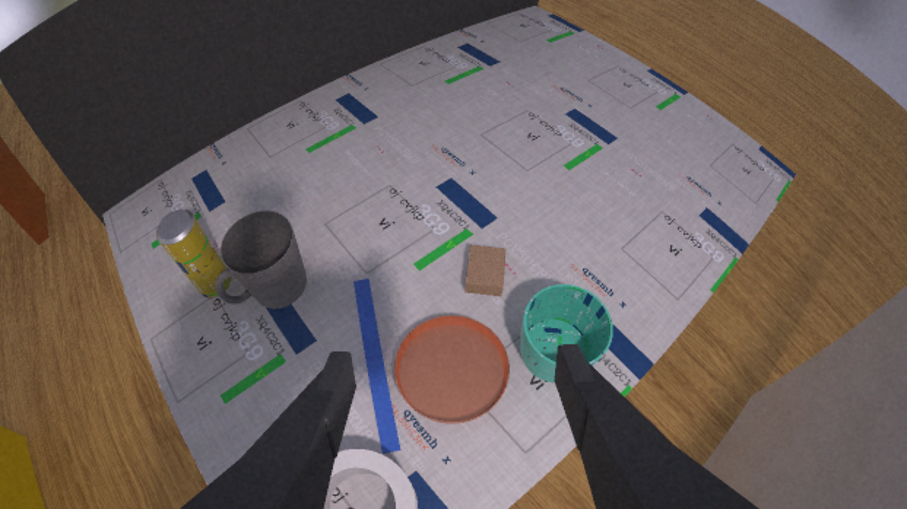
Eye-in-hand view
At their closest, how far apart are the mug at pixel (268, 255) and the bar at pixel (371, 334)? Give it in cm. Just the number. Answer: 6.4
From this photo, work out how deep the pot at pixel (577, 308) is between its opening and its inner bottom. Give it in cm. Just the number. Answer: 6.9
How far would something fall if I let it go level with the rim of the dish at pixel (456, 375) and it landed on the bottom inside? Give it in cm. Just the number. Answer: 1.5
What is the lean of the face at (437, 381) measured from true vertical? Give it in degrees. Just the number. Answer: 90
